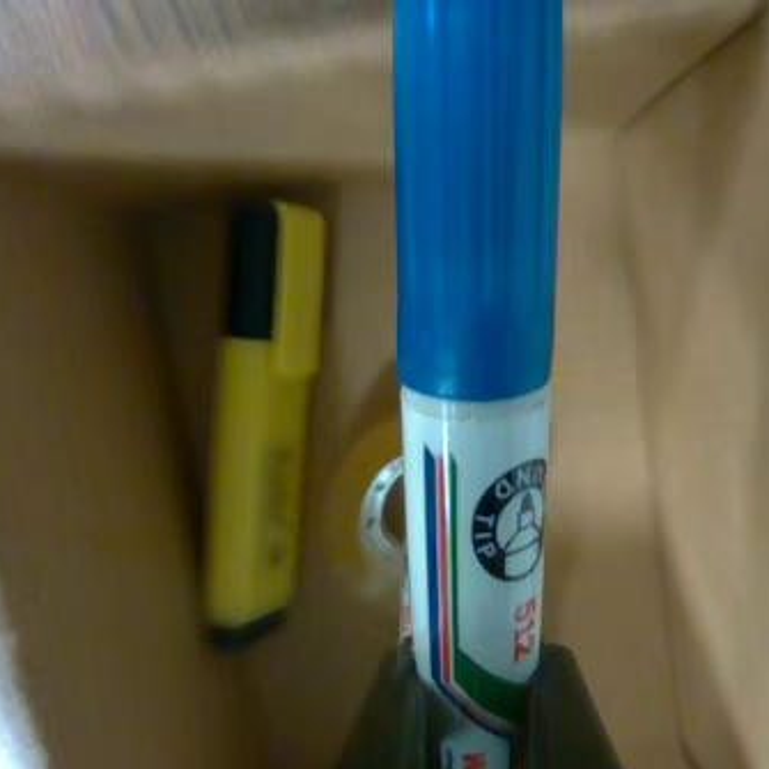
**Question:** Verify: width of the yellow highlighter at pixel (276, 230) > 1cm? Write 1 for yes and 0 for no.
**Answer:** 1

